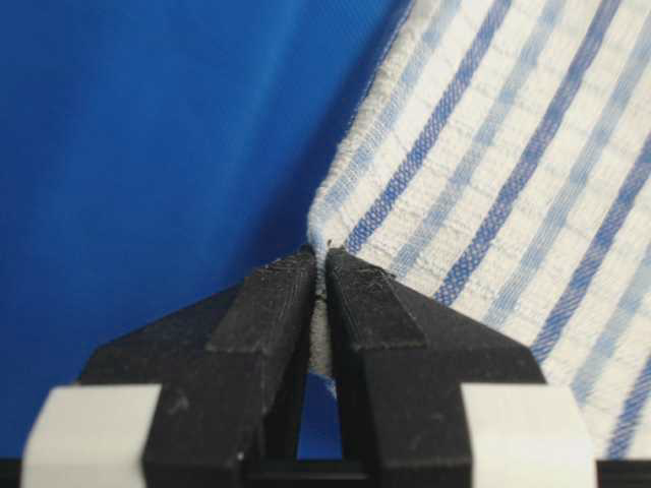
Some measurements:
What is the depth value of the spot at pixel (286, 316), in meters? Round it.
The camera is 0.11 m from the spot at pixel (286, 316).
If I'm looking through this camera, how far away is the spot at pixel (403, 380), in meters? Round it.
It's roughly 0.08 m from the lens.
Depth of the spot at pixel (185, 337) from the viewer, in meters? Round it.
I'd say 0.10 m.
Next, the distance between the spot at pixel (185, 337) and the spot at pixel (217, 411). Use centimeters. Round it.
Close to 2 cm.
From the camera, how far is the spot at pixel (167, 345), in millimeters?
I'd estimate 94 mm.
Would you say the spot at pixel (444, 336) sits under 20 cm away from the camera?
yep
